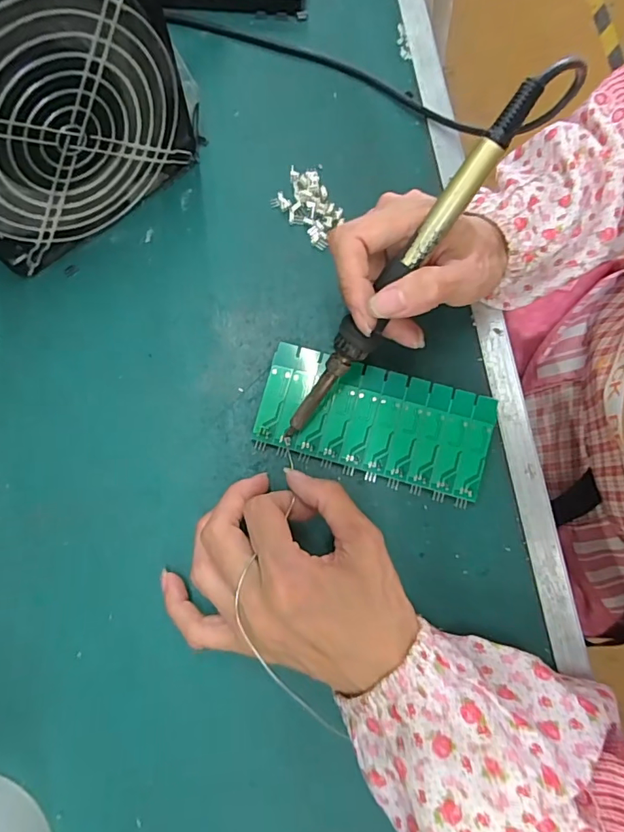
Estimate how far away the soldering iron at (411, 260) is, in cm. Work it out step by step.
Edges: (583, 59), (283, 433)
Real span across the line of sight ~ 23.9 cm
Span in pixels = sqrt((583 - 283)**2 + (433 - 59)**2) = 479 px
Focal length ~ 490 px
Depth = focal length * real span / span in pixels = 490 * 23.9 / 479 = 24.4 cm
